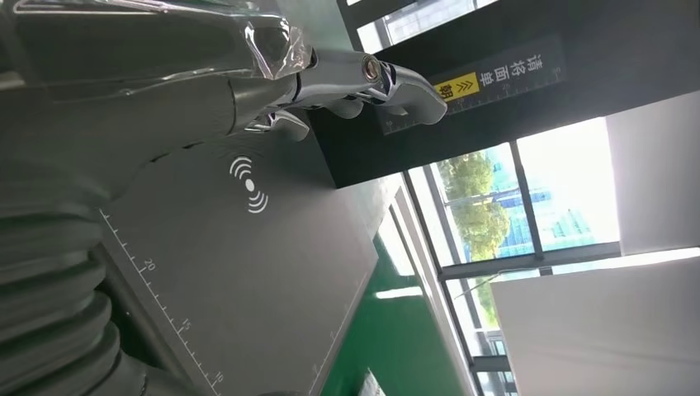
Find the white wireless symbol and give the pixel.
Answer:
(250,185)

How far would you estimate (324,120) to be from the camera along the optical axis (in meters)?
0.43

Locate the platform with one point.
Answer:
(247, 272)
